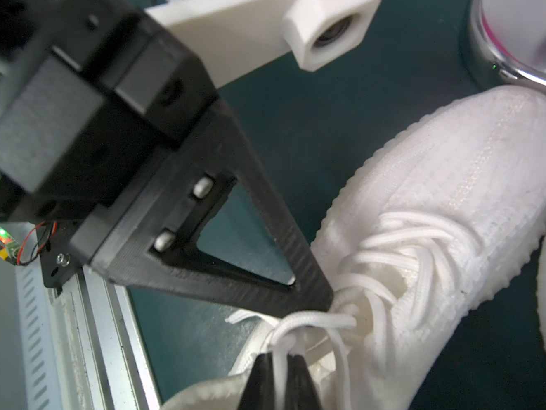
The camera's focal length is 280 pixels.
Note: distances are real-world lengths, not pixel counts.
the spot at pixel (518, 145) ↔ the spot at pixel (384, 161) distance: 6 cm
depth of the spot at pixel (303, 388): 8 cm
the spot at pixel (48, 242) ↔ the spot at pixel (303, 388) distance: 34 cm
